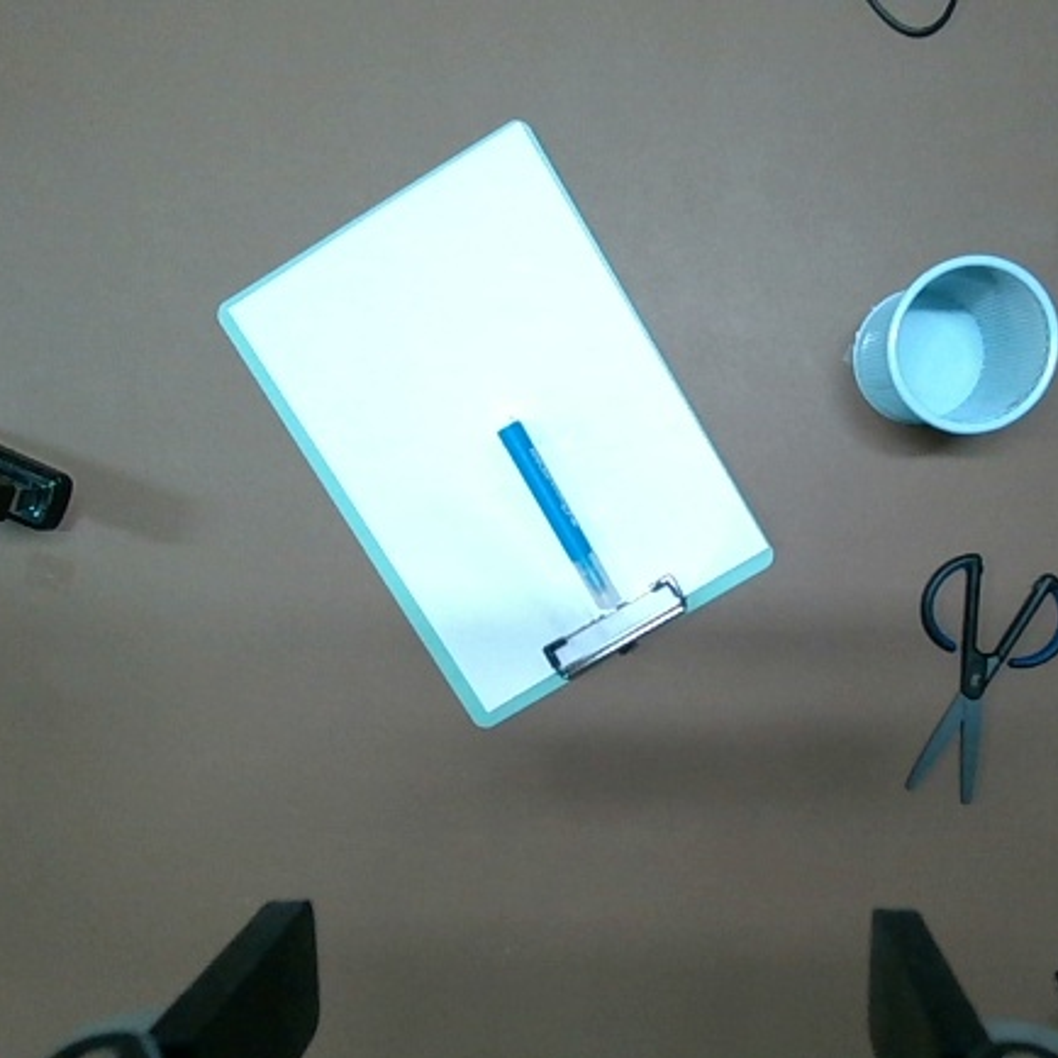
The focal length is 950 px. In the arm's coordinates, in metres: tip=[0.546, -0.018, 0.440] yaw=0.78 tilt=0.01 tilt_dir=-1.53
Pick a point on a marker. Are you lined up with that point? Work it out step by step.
Marker: at (557, 513)
Where the gripper would land: (642, 601)
Error right in the picture ≈ -0.052 m
Error up in the picture ≈ 0.057 m
Picture right, in the arm's axes = (cos(yaw), sin(yaw)) = (cos(0.78), sin(0.78)) = (0.711, 0.703)
Picture up, in the arm's axes = (-sin(yaw), cos(yaw)) = (-0.703, 0.711)
Move = error right * picture right + error up * picture up = -0.052 * (0.711, 0.703) + 0.057 * (-0.703, 0.711) = (-0.077, 0.004) m
Goal = tip + move = (0.546, -0.018) + (-0.077, 0.004) = (0.469, -0.014) m
Distance to move = sqrt((-0.077)^2 + 0.004^2) = 0.077 m
Lined up (within 0.02 m)? 0.077 >= 0.02, so no
